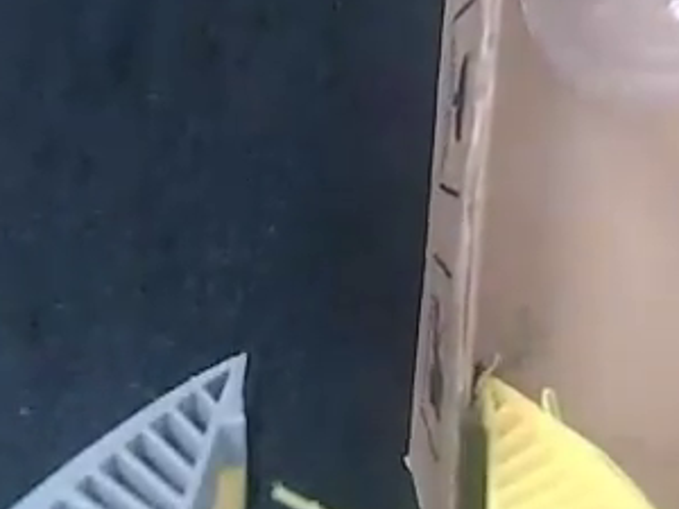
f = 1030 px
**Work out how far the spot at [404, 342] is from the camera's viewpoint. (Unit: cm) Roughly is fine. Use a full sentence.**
From the viewpoint of this photo, the spot at [404, 342] is 16 centimeters away.

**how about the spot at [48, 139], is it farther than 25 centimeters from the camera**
no

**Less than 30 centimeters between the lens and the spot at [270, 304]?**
yes

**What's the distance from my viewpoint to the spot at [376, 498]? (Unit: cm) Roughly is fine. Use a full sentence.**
The estimated depth of the spot at [376, 498] from the camera is 16 centimeters.

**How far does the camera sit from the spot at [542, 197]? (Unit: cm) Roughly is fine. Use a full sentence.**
Measured from the camera, the spot at [542, 197] is 16 centimeters away.

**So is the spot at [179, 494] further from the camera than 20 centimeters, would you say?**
no

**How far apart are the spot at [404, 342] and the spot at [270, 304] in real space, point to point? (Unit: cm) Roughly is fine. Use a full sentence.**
In the real scene, the spot at [404, 342] and the spot at [270, 304] are separated by 2 centimeters, point to point.

